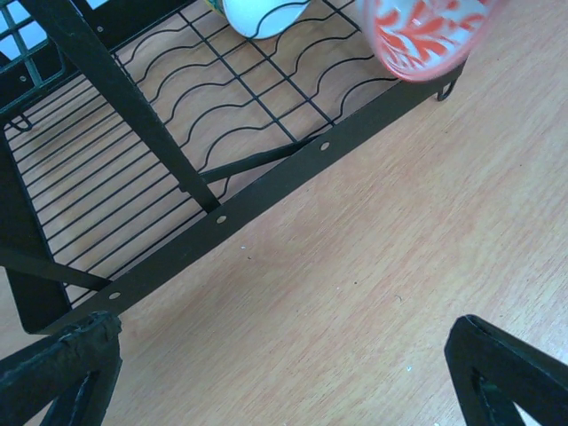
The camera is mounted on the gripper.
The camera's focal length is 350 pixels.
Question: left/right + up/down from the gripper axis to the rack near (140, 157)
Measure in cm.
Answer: left 15.2 centimetres / down 3.6 centimetres

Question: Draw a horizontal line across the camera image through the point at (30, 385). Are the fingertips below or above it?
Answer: above

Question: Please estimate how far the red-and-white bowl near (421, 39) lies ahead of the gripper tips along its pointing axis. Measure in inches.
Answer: 8.1 inches

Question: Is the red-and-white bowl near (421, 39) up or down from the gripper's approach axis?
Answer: up

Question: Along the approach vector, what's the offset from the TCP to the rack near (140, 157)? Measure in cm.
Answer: 27.7 centimetres

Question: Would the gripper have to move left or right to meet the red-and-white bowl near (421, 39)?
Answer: right

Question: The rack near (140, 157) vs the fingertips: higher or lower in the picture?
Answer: higher

